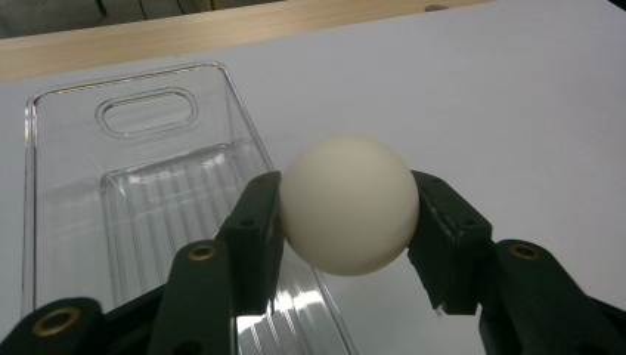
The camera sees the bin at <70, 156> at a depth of 198 mm.
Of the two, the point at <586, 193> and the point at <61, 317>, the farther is the point at <586, 193>.
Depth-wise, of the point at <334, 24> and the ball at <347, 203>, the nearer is the ball at <347, 203>.
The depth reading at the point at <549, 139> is 291 mm.
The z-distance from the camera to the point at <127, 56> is 325 mm.
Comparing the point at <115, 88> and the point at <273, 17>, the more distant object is the point at <273, 17>.
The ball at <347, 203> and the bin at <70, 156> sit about 205 mm from each other.
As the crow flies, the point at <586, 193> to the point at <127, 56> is 441 mm.
